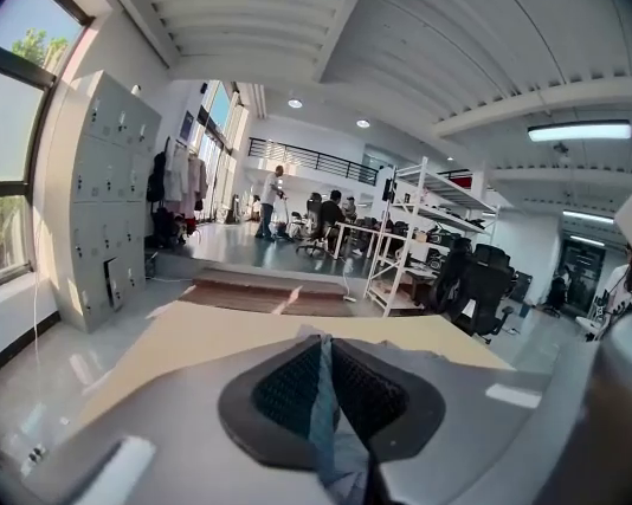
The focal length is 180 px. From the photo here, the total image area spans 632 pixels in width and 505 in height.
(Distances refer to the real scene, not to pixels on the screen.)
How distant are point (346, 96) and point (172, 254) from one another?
3001 millimetres

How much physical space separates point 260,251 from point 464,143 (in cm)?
401.6

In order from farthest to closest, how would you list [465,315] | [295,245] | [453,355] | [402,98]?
[295,245] > [402,98] > [465,315] > [453,355]

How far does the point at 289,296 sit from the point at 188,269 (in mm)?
1358

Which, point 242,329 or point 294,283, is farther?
point 294,283

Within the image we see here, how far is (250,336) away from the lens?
1.290 feet

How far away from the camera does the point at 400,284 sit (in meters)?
2.010

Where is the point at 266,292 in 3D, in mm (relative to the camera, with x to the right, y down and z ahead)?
(-564, 462, 1989)

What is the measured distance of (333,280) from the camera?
2.506 metres

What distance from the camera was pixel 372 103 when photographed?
186.0cm

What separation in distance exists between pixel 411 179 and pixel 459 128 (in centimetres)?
105.2

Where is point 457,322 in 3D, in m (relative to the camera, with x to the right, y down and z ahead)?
(1.355, 0.678, 1.377)

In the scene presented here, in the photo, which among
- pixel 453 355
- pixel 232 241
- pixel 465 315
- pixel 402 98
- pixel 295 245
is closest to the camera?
pixel 453 355

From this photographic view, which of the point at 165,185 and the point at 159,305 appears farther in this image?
the point at 165,185

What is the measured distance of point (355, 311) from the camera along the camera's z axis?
2.119 metres

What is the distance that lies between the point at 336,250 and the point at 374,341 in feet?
9.932

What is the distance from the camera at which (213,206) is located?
5173mm

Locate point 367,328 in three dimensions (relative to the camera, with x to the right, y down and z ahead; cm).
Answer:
(15.9, 23.7, 51.9)

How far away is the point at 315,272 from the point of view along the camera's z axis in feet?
8.269

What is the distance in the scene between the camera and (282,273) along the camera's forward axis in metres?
2.326

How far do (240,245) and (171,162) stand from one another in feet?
5.890

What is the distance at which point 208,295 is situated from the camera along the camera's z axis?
1.691 meters

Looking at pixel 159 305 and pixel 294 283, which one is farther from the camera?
pixel 294 283
